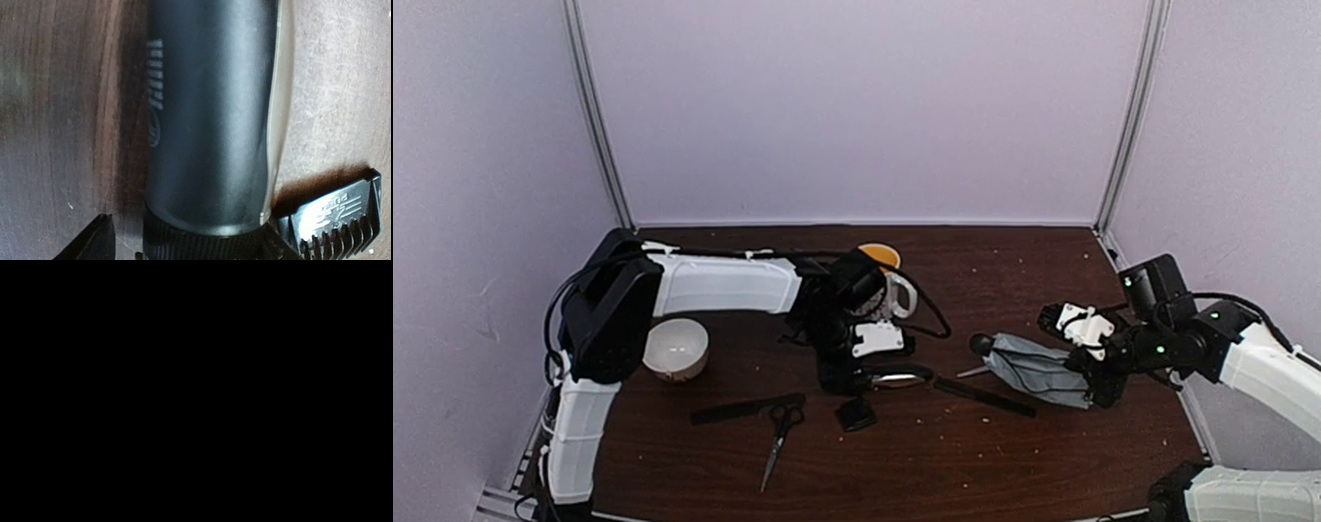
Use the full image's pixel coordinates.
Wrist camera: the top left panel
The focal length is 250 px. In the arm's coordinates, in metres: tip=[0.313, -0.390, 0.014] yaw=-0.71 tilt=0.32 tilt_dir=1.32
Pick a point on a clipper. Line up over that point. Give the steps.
Clipper: pixel (214, 80)
Where the gripper would land: (179, 228)
Error right in the image ≈ 0.012 m
Error up in the image ≈ 0.062 m
Image right, in the arm's axes = (cos(yaw), sin(yaw)) = (cos(-0.71), sin(-0.71)) = (0.758, -0.652)
Image up, in the arm's axes = (-sin(yaw), cos(yaw)) = (0.652, 0.758)
Move = error right · image right + error up · image up = 0.012 · (0.758, -0.652) + 0.062 · (0.652, 0.758) = (0.050, 0.039) m
Goal = tip + move = (0.313, -0.390) + (0.050, 0.039) = (0.363, -0.351) m
Length of the move = √(0.050² + 0.039²) = 0.063 m
Lined up already (within 0.02 m)? 0.063 ≥ 0.02, so no
